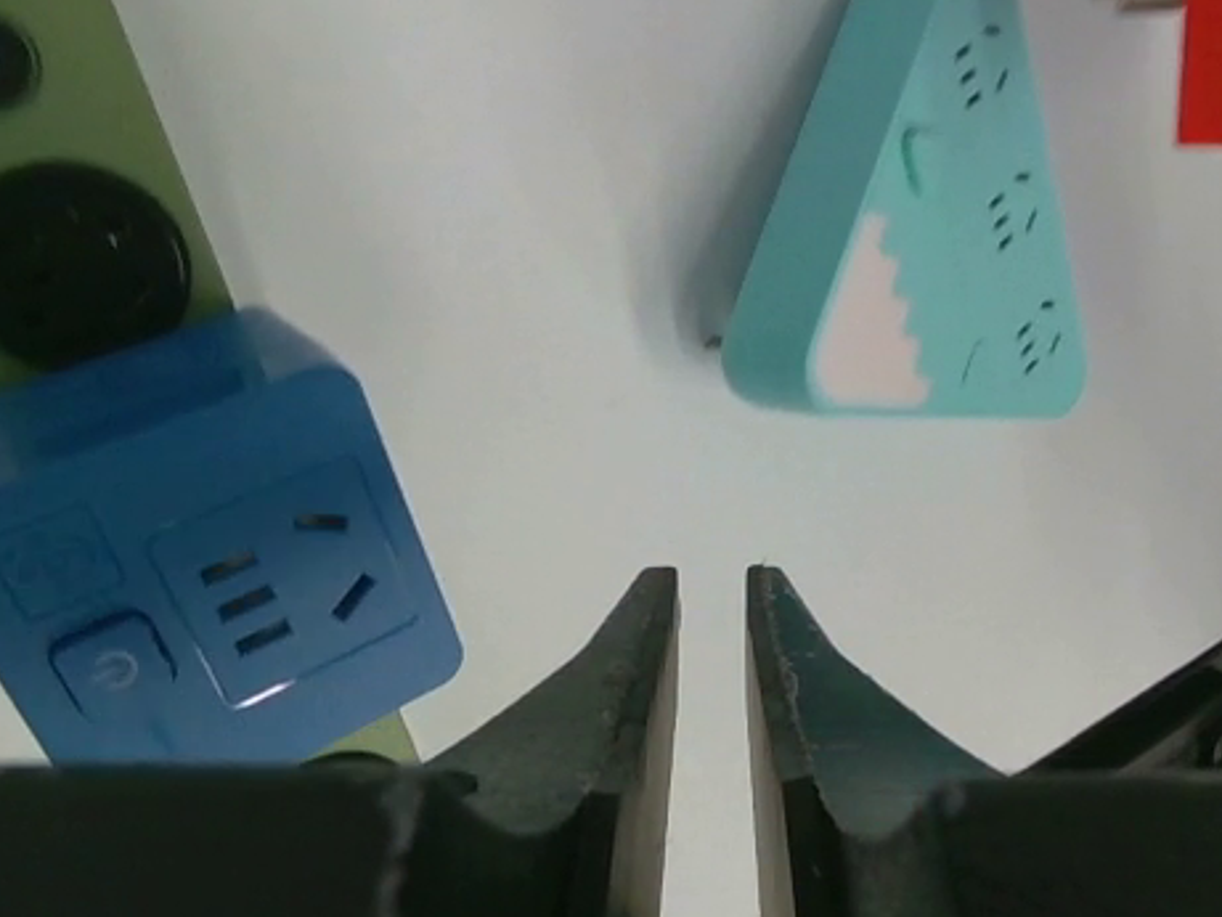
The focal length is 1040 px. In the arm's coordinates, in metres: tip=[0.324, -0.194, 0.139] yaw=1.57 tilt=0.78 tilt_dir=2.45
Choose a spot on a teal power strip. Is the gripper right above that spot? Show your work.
Teal power strip: pixel (907, 290)
Spot straight below the gripper: (439, 412)
Gap right in the picture ≈ 0.114 m
Gap up in the picture ≈ 0.024 m
Picture right, in the arm's axes = (cos(yaw), sin(yaw)) = (cos(1.57), sin(1.57)) = (0.001, 1.000)
Picture up, in the arm's axes = (-sin(yaw), cos(yaw)) = (-1.000, 0.001)
Move = gap right × picture right + gap up × picture up = 0.114 × (0.001, 1.000) + 0.024 × (-1.000, 0.001) = (-0.024, 0.114) m
Goal = tip + move = (0.324, -0.194) + (-0.024, 0.114) = (0.300, -0.080) m
Distance to move = √((-0.024)² + 0.114²) = 0.116 m
Lined up (within 0.02 m)? 0.116 ≥ 0.02, so no
